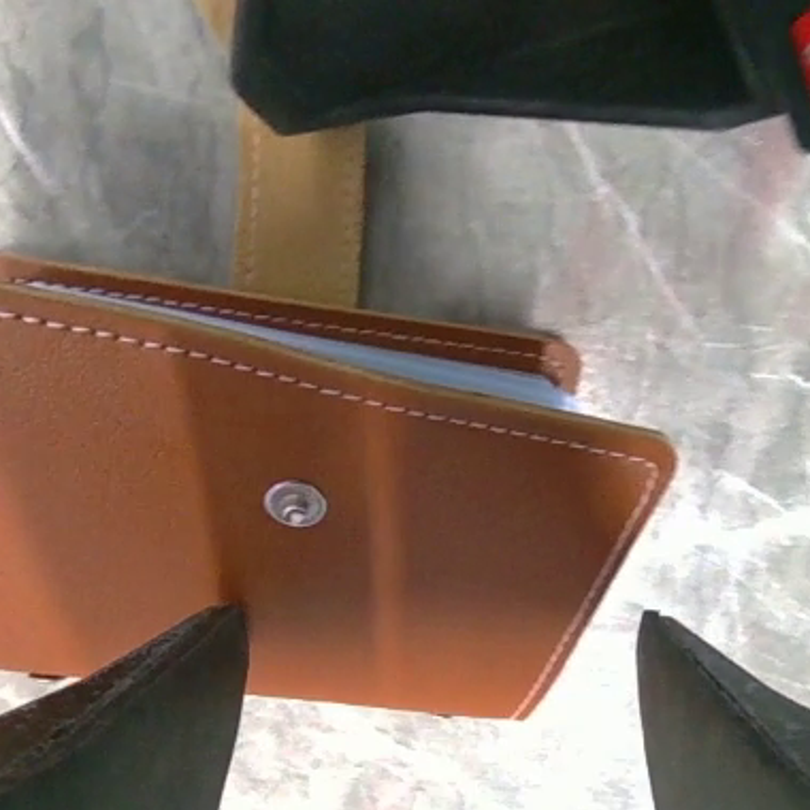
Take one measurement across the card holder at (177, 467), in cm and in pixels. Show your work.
Physical size ≈ 6.7 cm
Edges: (250, 688), (301, 304)
Size in pixels = √((301 - 250)² + (688 - 304)²) = 387 px
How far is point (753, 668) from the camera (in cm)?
20.5
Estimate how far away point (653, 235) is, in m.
0.167
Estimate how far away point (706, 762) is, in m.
0.104
